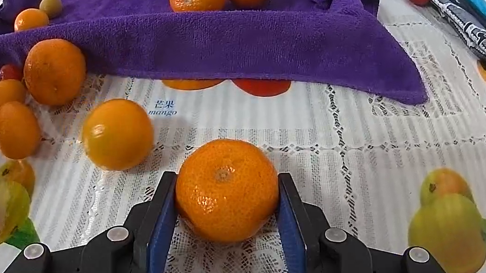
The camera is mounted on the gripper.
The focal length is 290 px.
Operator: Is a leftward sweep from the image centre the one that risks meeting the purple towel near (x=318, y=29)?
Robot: no
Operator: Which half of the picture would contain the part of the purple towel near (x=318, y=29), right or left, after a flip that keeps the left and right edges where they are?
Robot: right
